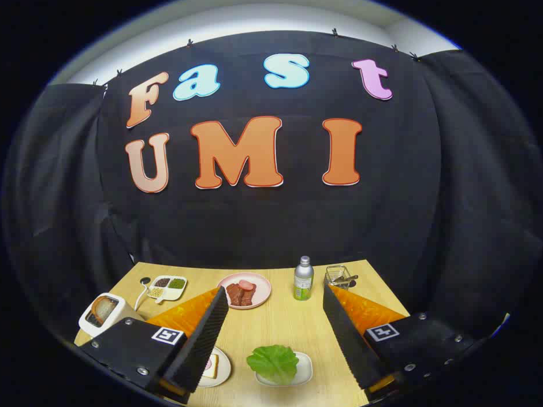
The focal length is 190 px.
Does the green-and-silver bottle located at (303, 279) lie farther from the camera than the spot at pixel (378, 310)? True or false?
true
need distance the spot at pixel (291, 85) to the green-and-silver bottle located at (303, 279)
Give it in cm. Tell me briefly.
82.8 centimeters or so.
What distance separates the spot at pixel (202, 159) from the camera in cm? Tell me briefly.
It's about 74.3 centimeters away.
